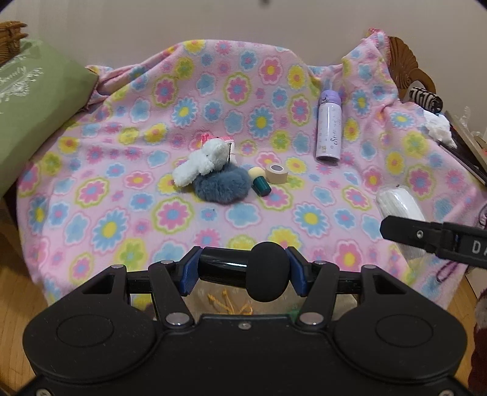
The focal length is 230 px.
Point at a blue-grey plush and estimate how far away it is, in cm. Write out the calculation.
Pixel: (227, 186)
Endpoints: (197, 196), (248, 175)
Apparent size = sqrt((248 - 197)**2 + (196 - 175)**2) = 55 px
Real size ~ 9.5 cm
Distance = focal length * real size / apparent size = 230 * 9.5 / 55 = 39.7 cm
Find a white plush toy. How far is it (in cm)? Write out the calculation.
Pixel: (212, 156)
Endpoints: (174, 184), (228, 145)
Apparent size = sqrt((228 - 174)**2 + (184 - 145)**2) = 67 px
Real size ~ 11.5 cm
Distance = focal length * real size / apparent size = 230 * 11.5 / 67 = 39.5 cm
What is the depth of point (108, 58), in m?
0.449
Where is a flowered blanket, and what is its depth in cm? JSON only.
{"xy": [100, 201], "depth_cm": 33.6}
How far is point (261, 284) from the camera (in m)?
0.117
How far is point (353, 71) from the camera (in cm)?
46.8
